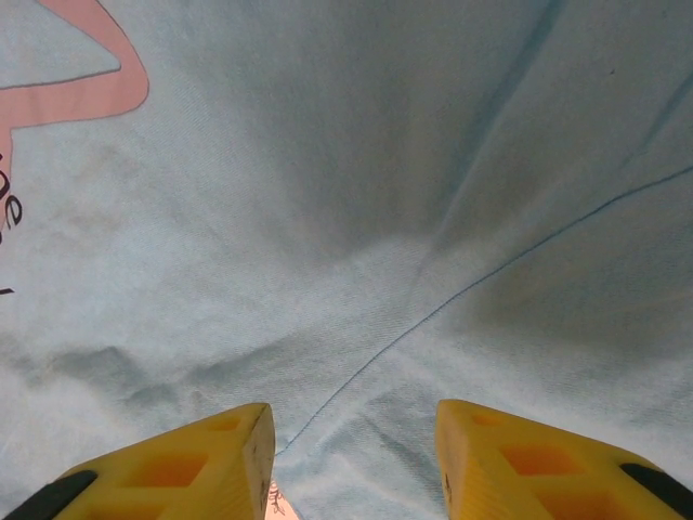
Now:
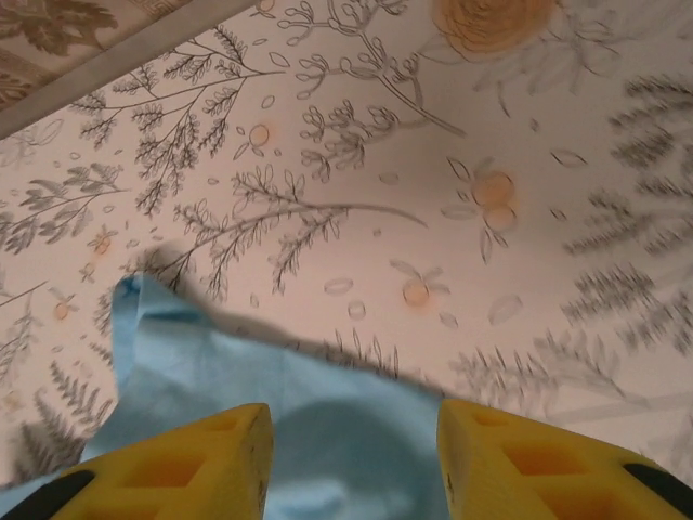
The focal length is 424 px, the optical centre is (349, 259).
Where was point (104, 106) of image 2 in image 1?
out of view
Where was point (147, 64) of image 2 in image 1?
out of view
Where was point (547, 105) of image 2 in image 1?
out of view
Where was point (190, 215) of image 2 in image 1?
out of view
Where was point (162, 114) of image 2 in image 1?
out of view
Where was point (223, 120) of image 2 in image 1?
out of view
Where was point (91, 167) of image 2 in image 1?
out of view
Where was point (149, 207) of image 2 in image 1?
out of view
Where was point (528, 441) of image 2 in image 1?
on the gripper
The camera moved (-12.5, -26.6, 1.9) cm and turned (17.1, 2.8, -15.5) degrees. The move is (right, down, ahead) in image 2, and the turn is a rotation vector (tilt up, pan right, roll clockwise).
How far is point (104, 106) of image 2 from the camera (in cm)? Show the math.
In image 1: out of view, so can't triangulate
Estimated depth ~ 20.3 cm
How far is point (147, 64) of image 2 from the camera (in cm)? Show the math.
In image 1: out of view, so can't triangulate
Estimated depth ~ 19.3 cm
